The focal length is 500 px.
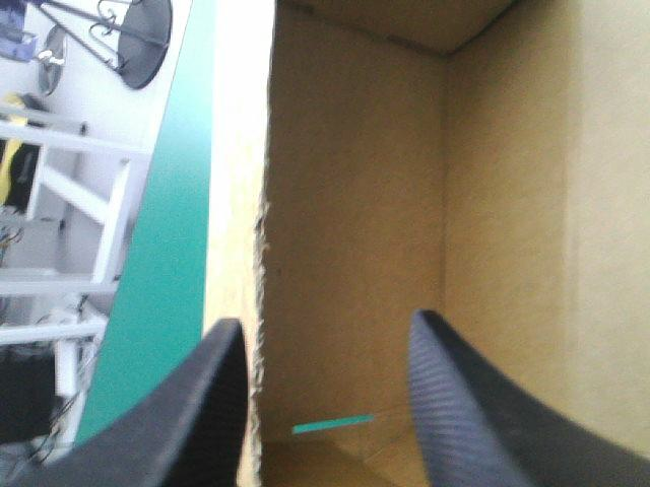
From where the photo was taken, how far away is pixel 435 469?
9.9 cm

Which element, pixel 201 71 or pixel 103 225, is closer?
pixel 201 71

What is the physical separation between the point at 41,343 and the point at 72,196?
886 mm

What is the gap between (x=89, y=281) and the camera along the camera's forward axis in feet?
8.29

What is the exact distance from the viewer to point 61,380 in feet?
8.05

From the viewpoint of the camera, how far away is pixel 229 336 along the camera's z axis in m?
0.10

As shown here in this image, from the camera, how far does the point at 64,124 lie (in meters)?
3.27

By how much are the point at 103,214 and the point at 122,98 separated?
2.284 ft

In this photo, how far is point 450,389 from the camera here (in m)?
0.09

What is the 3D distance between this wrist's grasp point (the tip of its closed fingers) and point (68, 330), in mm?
2567

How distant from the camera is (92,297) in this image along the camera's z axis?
8.767 ft

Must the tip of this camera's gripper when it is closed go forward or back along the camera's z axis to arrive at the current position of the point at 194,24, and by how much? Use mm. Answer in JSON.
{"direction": "forward", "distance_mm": 539}

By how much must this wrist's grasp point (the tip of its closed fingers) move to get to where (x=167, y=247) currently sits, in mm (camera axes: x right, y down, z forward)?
(-204, 6, 541)

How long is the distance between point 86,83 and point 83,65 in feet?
0.48

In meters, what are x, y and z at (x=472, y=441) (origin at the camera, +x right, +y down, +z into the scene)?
(0.022, 0.033, 0.075)

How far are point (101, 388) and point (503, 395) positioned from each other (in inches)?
31.11

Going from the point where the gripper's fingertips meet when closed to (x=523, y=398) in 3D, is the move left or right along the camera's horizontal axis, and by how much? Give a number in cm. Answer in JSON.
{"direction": "right", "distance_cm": 3.0}

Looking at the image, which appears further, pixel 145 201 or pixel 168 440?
pixel 145 201

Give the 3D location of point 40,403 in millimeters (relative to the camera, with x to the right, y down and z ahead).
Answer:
(-1344, 885, 2427)

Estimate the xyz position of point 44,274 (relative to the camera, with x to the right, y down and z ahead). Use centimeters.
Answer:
(-177.1, 35.7, 324.2)

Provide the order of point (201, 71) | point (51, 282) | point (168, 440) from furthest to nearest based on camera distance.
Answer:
1. point (51, 282)
2. point (201, 71)
3. point (168, 440)

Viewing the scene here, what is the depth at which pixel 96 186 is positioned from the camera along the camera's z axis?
2.89 m

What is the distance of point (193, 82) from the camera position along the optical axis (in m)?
0.65

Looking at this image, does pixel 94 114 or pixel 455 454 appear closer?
pixel 455 454

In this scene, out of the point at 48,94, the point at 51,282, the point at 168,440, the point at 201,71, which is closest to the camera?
the point at 168,440

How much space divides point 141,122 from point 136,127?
6.2 cm

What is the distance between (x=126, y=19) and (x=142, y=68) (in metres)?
0.35
